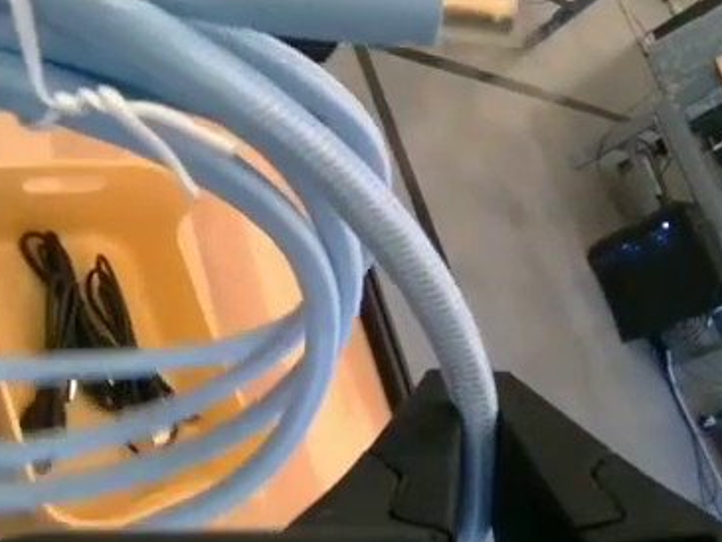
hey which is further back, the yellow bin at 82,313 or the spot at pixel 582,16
spot at pixel 582,16
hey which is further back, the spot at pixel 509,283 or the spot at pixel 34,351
spot at pixel 509,283
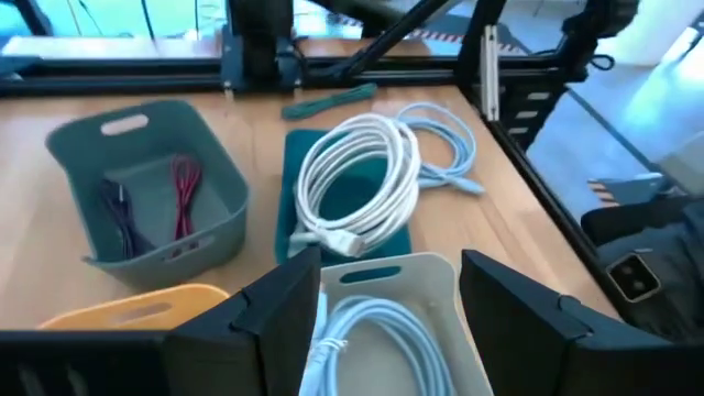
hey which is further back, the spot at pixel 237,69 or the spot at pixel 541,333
spot at pixel 237,69
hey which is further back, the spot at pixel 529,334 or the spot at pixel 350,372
spot at pixel 350,372
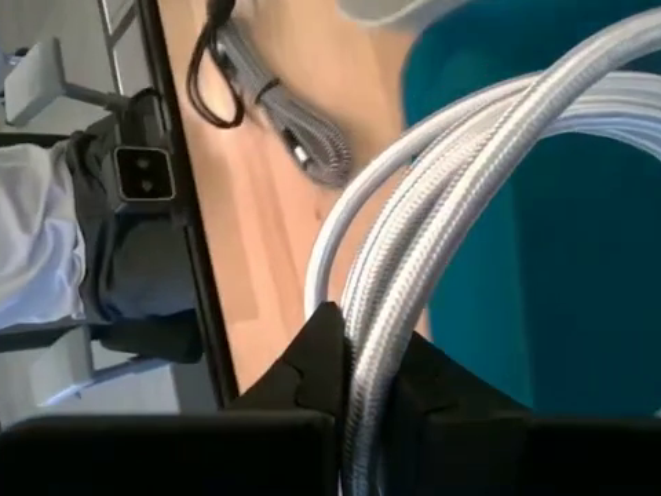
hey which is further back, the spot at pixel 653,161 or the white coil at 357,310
spot at pixel 653,161
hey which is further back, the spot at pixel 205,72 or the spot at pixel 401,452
spot at pixel 205,72
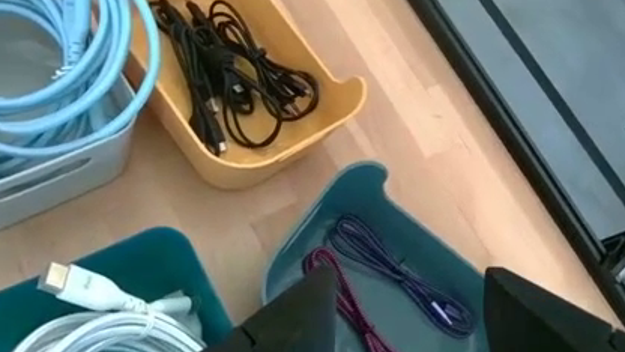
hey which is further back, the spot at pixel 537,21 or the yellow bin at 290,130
spot at pixel 537,21
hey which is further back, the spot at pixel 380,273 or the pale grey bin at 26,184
spot at pixel 380,273
